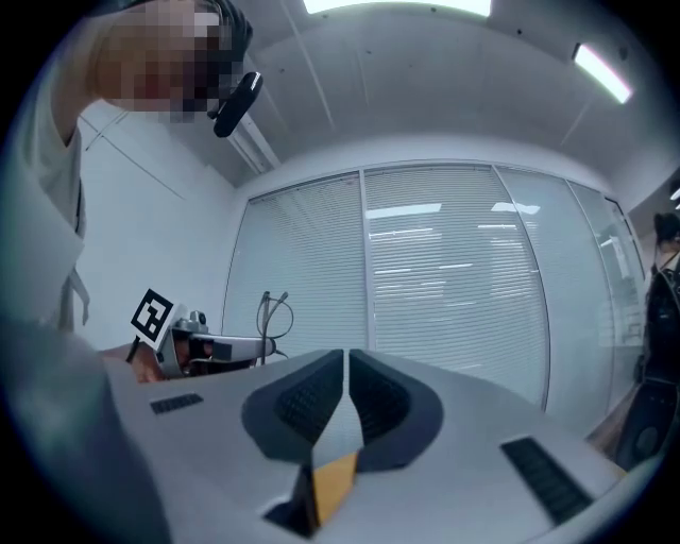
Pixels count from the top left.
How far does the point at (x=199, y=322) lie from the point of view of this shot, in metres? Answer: 0.181 m.
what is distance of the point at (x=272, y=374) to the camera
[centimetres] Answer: 6.1 cm.
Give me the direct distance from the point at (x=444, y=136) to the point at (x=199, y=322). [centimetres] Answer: 189.8 cm.
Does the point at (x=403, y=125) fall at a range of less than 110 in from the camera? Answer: Yes.
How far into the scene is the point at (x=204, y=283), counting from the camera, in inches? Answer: 42.0 in.
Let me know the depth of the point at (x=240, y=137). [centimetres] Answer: 105.3 cm.
